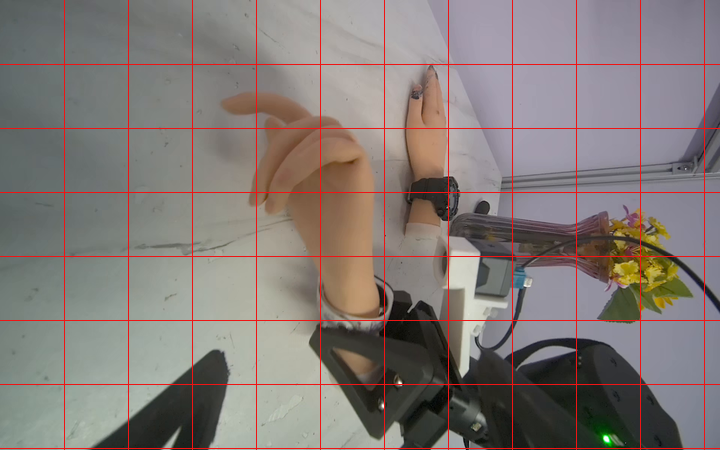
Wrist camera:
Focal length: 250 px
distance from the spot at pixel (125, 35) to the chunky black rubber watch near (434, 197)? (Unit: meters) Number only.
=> 0.304
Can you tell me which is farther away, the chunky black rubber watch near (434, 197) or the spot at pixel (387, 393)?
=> chunky black rubber watch near (434, 197)
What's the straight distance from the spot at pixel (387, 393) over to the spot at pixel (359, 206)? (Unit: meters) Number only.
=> 0.124
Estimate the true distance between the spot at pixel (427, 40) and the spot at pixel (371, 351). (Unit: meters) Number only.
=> 0.435
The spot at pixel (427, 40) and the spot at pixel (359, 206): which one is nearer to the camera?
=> spot at pixel (359, 206)
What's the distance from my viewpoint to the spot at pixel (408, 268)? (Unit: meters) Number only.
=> 0.377
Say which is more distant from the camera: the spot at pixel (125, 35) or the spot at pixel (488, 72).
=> spot at pixel (488, 72)
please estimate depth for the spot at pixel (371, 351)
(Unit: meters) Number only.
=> 0.174
